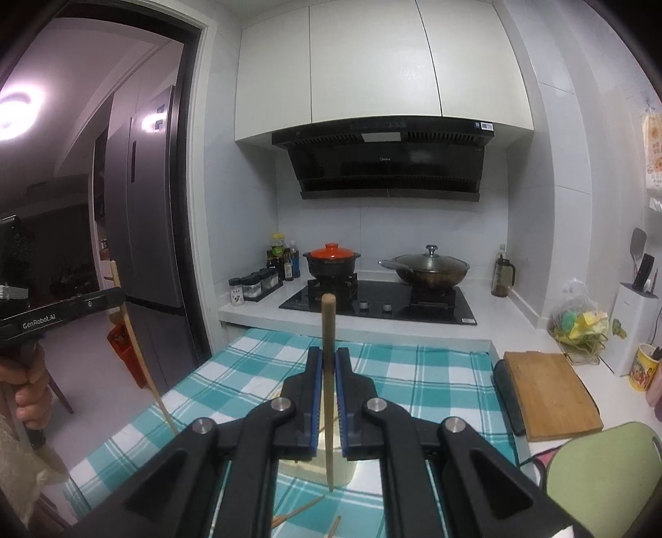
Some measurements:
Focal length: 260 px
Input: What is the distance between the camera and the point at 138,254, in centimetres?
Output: Approx. 104.4 centimetres.
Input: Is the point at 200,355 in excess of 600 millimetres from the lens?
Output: Yes.
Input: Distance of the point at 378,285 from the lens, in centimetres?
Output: Approx. 119.8 centimetres.
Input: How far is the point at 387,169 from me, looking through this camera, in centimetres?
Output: Approx. 100.9 centimetres.
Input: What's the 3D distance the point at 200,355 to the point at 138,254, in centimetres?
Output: Approx. 62.3 centimetres.
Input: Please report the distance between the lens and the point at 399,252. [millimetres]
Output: Approx. 1254 millimetres.
